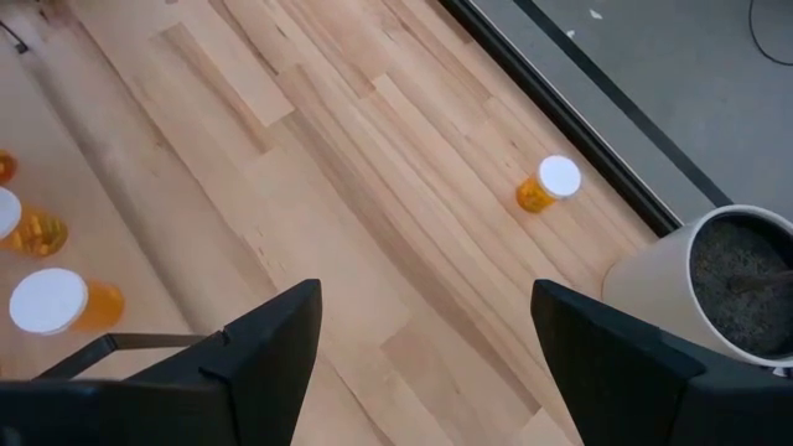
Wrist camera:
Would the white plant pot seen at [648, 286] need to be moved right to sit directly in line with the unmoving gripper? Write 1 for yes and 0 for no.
0
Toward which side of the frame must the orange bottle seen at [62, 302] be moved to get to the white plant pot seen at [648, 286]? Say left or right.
Right
